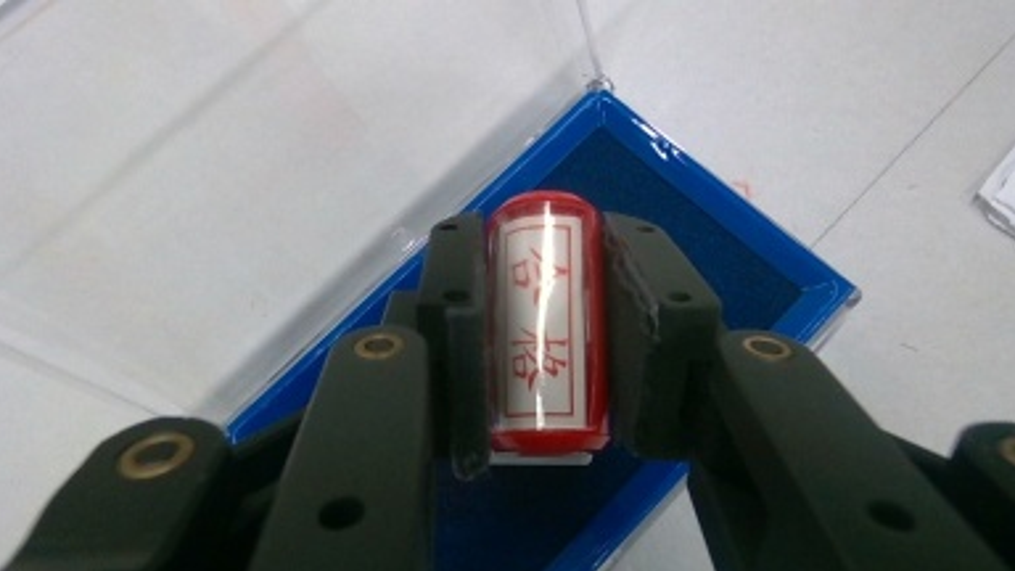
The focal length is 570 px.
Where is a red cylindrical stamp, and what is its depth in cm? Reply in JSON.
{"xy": [545, 226], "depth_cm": 10.5}
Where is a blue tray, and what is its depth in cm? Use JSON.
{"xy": [535, 522], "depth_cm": 12.7}
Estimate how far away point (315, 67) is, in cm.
18.2
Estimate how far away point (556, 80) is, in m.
0.17
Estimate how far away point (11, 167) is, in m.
0.18
